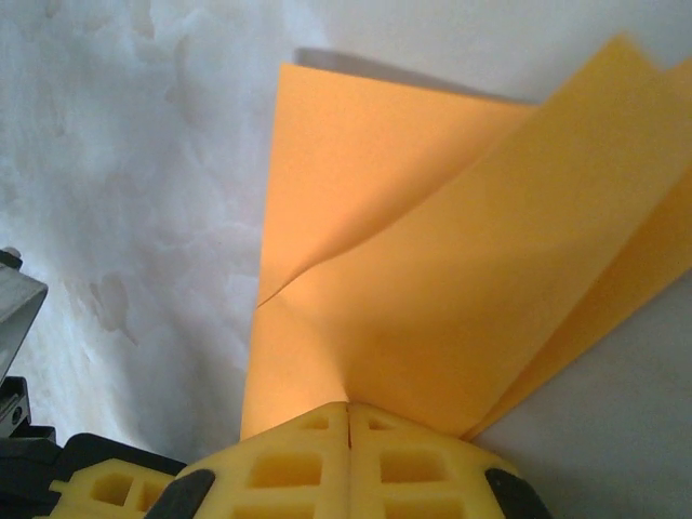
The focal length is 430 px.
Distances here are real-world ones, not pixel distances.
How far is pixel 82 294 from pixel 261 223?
14.2 cm

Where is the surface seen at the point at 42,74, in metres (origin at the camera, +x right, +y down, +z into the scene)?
(-0.131, -0.082, 0.182)

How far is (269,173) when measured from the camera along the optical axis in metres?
0.097

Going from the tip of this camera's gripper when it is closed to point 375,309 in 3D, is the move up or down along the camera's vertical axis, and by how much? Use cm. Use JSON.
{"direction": "up", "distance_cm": 2.7}

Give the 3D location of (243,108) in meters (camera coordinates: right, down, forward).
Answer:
(-0.024, -0.037, 0.100)

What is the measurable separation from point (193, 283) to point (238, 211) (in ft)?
0.113

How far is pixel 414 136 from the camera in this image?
0.071m

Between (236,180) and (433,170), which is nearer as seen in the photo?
(433,170)

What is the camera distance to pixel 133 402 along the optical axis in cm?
18.0

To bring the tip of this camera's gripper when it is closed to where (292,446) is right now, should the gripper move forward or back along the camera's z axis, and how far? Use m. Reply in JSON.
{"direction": "back", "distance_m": 0.022}

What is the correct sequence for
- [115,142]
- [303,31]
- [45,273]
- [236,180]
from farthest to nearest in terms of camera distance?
[45,273] → [115,142] → [236,180] → [303,31]

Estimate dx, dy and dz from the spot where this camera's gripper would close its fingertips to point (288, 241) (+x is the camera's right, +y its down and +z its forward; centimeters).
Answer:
(-1.4, -4.0, 0.3)

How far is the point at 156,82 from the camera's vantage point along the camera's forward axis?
123 mm

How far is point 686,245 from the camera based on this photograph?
0.051 metres

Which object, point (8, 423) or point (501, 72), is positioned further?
point (8, 423)

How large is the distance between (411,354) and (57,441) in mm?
308

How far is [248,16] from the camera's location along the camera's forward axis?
0.094m

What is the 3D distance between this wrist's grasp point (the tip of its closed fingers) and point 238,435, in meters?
0.051

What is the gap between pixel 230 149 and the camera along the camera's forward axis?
0.106m

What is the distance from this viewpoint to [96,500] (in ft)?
0.381

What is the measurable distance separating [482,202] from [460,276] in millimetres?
12

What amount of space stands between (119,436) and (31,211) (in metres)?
0.131

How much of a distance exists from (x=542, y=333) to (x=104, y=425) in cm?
22.4

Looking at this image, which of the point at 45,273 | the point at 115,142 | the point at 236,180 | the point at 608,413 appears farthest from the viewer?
the point at 45,273

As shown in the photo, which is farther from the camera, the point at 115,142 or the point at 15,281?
the point at 115,142

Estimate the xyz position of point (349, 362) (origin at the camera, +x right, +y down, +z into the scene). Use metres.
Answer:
(0.001, 0.020, 0.088)

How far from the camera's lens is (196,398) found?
0.142m
